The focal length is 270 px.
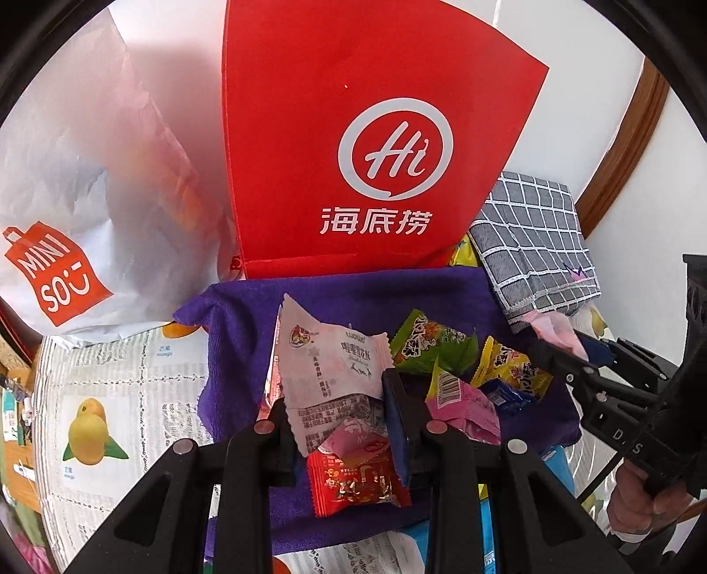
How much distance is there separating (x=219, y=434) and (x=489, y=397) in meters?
0.211

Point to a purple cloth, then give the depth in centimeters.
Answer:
[248, 318], 22.0 centimeters

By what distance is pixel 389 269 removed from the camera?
27.0cm

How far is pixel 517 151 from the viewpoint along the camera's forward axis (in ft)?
1.003

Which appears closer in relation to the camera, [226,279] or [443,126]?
[443,126]

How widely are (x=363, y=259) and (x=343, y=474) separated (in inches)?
7.23

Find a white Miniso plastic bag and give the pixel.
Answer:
(80, 199)

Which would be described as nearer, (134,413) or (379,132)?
(379,132)

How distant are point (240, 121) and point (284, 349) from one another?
128 mm

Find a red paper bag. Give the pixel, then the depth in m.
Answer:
[354, 146], 0.151 m

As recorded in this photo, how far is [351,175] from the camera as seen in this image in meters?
0.171

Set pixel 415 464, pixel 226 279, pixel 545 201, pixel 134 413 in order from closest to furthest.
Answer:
pixel 415 464 → pixel 134 413 → pixel 226 279 → pixel 545 201

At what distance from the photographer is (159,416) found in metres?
0.172

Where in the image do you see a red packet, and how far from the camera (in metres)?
[358, 481], 0.157 metres

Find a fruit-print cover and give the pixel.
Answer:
(111, 398)

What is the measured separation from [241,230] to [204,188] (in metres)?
0.067

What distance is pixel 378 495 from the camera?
6.04 inches

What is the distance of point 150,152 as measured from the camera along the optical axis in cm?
12.1

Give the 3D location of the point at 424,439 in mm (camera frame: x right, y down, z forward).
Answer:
(23, 40, 72)

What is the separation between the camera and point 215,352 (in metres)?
0.185

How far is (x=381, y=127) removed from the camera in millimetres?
142

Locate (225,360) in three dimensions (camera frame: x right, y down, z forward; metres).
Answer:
(-0.094, 0.041, 0.188)
